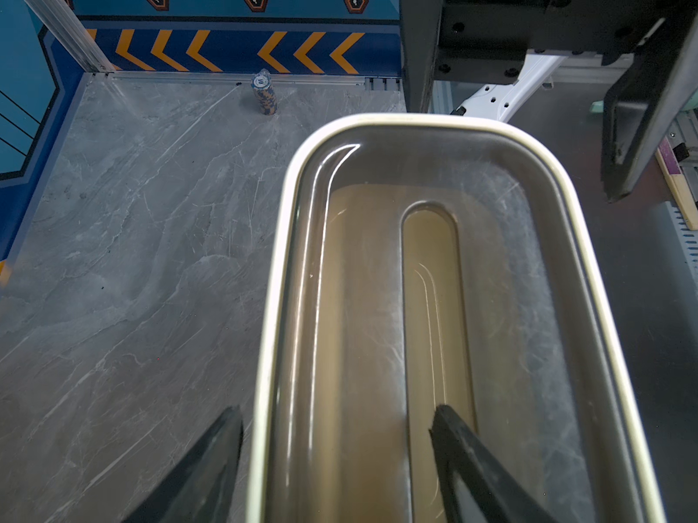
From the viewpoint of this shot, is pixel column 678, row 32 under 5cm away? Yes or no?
no
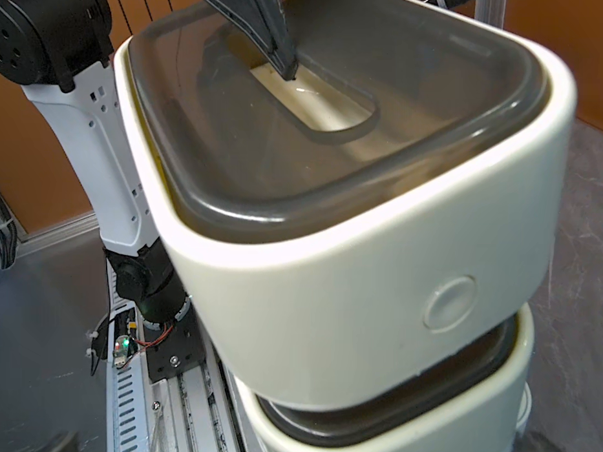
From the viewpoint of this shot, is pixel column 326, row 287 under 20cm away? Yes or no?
yes
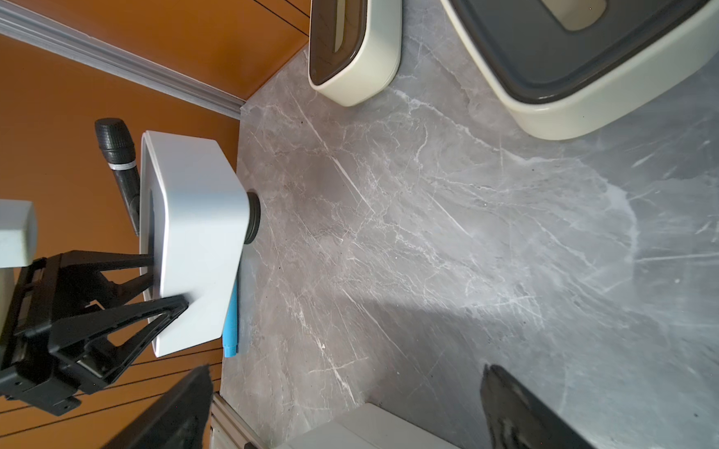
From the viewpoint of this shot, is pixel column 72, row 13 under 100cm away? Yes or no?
yes
